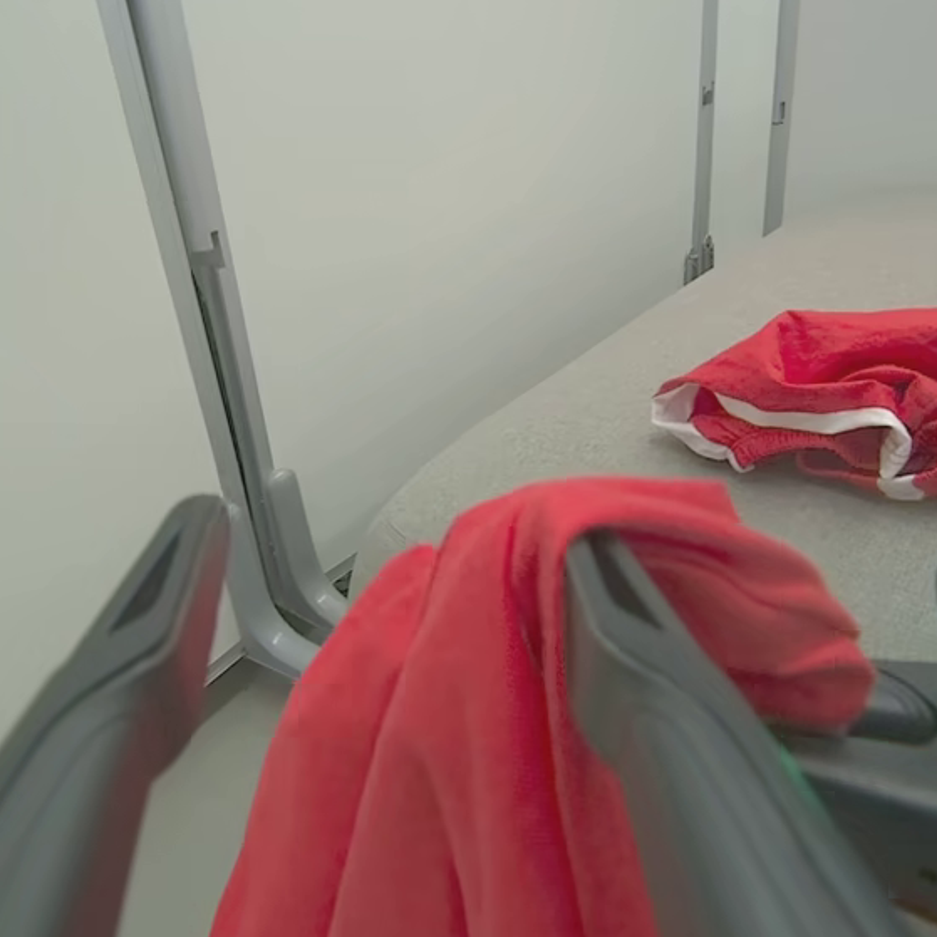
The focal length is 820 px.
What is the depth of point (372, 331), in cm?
95.2
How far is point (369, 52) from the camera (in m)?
0.838
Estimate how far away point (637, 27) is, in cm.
121.4
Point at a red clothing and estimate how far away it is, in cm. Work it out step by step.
Location: (909, 401)
Edge pixels: (863, 312), (863, 485)
Span in the image = 485 - 312 = 173 px
Physical span ≈ 10.3 cm
Depth = focal length · physical span / span in the image = 820 · 10.3 / 173 = 48.8 cm
